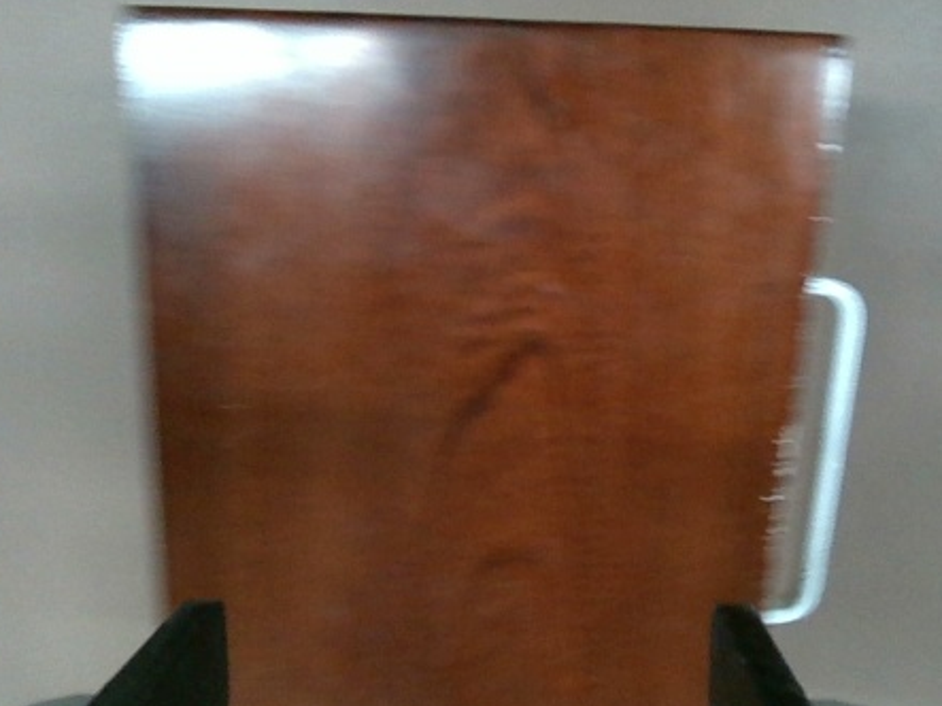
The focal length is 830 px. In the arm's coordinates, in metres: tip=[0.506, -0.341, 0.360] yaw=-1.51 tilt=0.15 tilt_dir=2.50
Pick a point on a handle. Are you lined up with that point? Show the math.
Handle: at (845, 303)
Going straight down, the gripper lands at: (532, 412)
Gap right in the picture ≈ 0.176 m
Gap up in the picture ≈ 0.007 m
Picture right, in the arm's axes = (cos(yaw), sin(yaw)) = (cos(-1.51), sin(-1.51)) = (0.061, -0.998)
Picture up, in the arm's axes = (-sin(yaw), cos(yaw)) = (0.998, 0.061)
Move = gap right × picture right + gap up × picture up = 0.176 × (0.061, -0.998) + 0.007 × (0.998, 0.061) = (0.018, -0.175) m
New position = tip + move = (0.506, -0.341) + (0.018, -0.175) = (0.524, -0.516) m
Distance to move = √(0.018² + (-0.175)²) = 0.176 m
Lined up (within 0.02 m)? 0.176 ≥ 0.02, so no
